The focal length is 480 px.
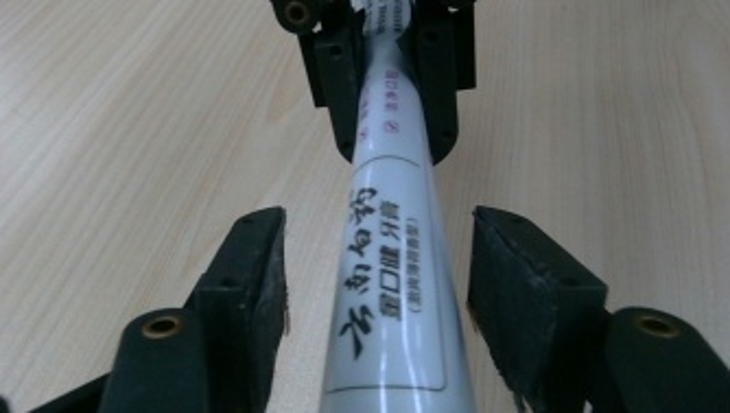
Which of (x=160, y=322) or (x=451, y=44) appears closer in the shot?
(x=160, y=322)

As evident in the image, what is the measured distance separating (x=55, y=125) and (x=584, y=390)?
0.280 m

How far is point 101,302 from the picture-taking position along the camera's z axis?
180 mm

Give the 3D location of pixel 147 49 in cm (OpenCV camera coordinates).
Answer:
(-13.4, -9.7, 28.6)

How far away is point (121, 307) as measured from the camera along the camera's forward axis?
0.177m

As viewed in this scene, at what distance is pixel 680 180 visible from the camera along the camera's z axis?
0.185 m

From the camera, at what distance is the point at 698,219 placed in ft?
0.572

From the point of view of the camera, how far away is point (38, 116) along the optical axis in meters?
0.258

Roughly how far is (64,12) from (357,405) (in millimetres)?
377

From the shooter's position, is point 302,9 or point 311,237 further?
point 311,237

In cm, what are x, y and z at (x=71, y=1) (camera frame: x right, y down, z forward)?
(-21.7, -15.2, 33.8)

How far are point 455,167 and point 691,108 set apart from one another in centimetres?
10.3

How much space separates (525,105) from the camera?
0.218 m

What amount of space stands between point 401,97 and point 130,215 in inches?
5.77

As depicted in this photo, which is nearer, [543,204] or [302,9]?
[302,9]

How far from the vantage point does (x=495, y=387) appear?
0.146 metres

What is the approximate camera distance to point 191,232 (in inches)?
7.70

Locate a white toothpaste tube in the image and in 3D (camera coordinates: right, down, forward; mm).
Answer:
[392, 276], at (5, 12, 85)
